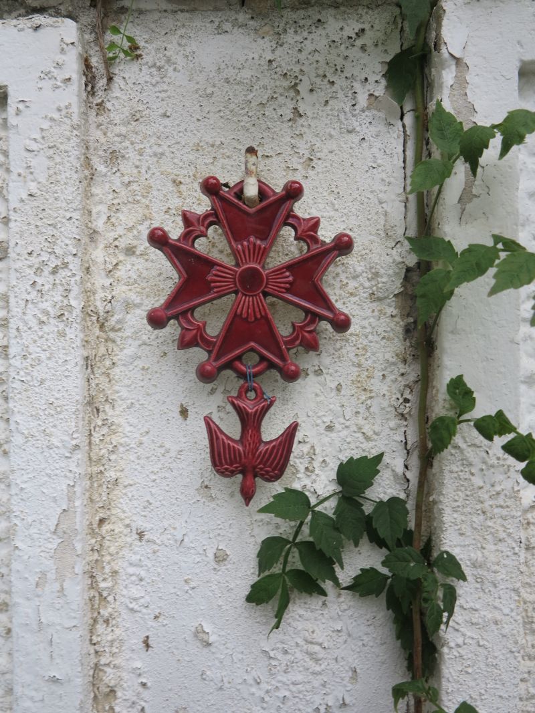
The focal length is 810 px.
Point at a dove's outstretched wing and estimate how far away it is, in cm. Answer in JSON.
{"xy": [275, 455], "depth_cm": 85.1}
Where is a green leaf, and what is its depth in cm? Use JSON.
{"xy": [472, 264], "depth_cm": 77.9}
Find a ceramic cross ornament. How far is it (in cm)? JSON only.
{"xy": [249, 310], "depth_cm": 85.8}
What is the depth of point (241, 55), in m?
0.90
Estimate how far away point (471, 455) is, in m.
0.87
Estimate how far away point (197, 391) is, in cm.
89.3
